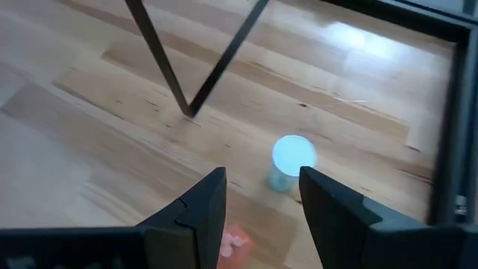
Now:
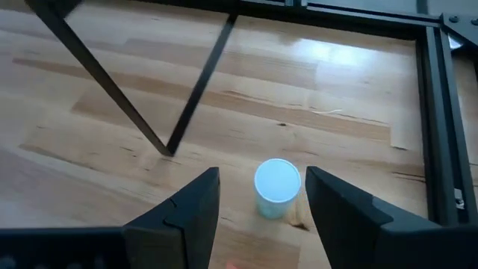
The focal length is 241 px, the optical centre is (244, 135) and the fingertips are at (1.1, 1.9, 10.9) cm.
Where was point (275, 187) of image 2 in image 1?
[290, 161]
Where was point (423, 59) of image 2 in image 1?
[459, 64]
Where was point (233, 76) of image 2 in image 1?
[263, 49]
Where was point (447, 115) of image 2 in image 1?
[470, 125]
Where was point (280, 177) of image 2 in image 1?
[297, 152]
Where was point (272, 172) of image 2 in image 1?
[290, 147]
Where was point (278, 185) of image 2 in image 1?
[294, 160]
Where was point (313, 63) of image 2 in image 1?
[344, 49]
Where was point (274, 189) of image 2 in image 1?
[289, 163]
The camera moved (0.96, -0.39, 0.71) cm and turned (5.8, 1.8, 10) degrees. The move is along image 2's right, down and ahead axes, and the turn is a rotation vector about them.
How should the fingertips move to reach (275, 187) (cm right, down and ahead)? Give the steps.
In image 1: (290, 161)
Lens distortion: small
Without the rotation = (290, 161) rotated by (-5.8, -1.8, -10) degrees = (289, 178)
Shift in x = 289 - 275 = 14 px
Pixels from centre = 289 - 244 = 45 px
Depth = (focal length · move right - pixels from centre · move ahead) / shift = (241 · 0.96 - 45 · 0.71) / 14 = (231.36 - 31.95) / 14 = 199.41 / 14 = 14.2 cm
Right of the camera = (x - centre x) · depth / focal length = (275 - 244) · 14.2 / 241 = 1.8 cm
Down from the camera = (y - centre y) · depth / focal length = (187 - 135) · 14.2 / 241 = 3.1 cm
From the fingertips = (right, down, depth) - fingertips = (1.8, 3.1, 14.2) - (1.1, 1.9, 10.9) = (0.7, 1.2, 3.3) cm
Between the fingers? no
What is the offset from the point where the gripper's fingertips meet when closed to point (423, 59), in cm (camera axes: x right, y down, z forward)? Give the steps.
In image 1: (459, 64)
Lens distortion: small
Without the rotation = (459, 64) rotated by (-5.8, -1.8, -10) degrees = (427, 58)
Shift in x = 427 - 423 = 4 px, too small to triangulate
Estimated depth ≈ 24.4 cm
Right of the camera ≈ 18.3 cm
Down from the camera ≈ -7.8 cm
From the fingertips = (right, down, depth) - fingertips = (18.3, -7.8, 24.4) - (1.1, 1.9, 10.9) = (17.2, -9.7, 13.5) cm
Between the fingers? no
